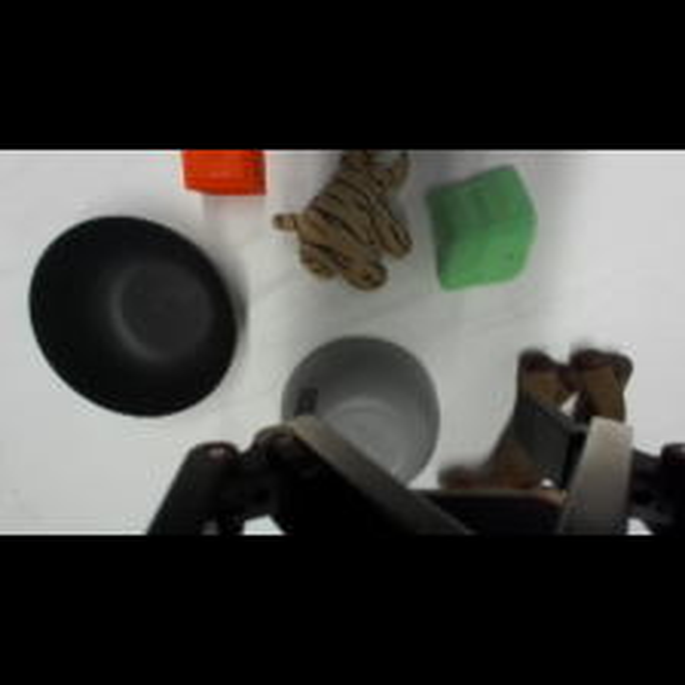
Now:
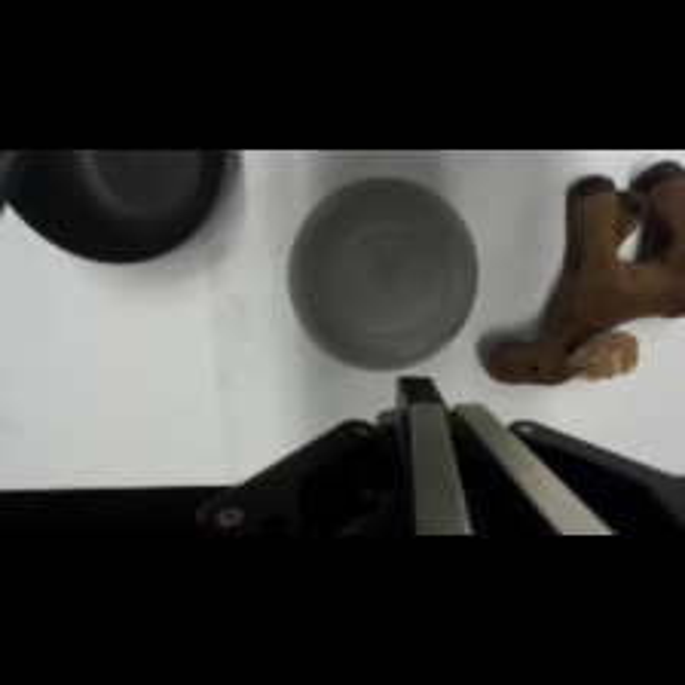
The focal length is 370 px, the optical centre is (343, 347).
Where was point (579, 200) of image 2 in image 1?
[527, 372]
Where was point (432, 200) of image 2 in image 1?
[405, 367]
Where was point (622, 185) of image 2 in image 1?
[564, 358]
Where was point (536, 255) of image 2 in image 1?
[491, 405]
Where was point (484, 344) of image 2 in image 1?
[444, 475]
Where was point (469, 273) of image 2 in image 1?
[430, 431]
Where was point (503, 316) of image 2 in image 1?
[460, 450]
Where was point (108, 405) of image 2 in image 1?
[117, 498]
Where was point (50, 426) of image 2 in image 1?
[65, 512]
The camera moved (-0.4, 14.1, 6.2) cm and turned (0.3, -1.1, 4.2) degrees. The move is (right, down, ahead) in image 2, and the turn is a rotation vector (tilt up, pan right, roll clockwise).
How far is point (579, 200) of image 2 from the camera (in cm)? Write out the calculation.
Same point in image 1: (527, 372)
Lens distortion: small
Without the rotation = (527, 372) rotated by (-0.3, 1.1, -4.2) degrees = (537, 360)
Shift in y = 360 - 200 = 160 px
Pixels from centre = 360 - 347 = 13 px
Depth = (focal length * move down - pixels from centre * move ahead) / shift = (370 * 14.1 - 13 * 6.2) / 160 = (5217 - 80.6) / 160 = 5136.4 / 160 = 32.1 cm
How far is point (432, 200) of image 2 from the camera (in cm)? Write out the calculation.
Same point in image 1: (405, 367)
Lens distortion: small
Without the rotation = (405, 367) rotated by (-0.3, 1.1, -4.2) degrees = (414, 364)
Shift in y = 364 - 200 = 164 px
Pixels from centre = 364 - 347 = 17 px
Depth = (focal length * move down - pixels from centre * move ahead) / shift = (370 * 14.1 - 17 * 6.2) / 164 = (5217 - 105.4) / 164 = 5111.6 / 164 = 31.2 cm
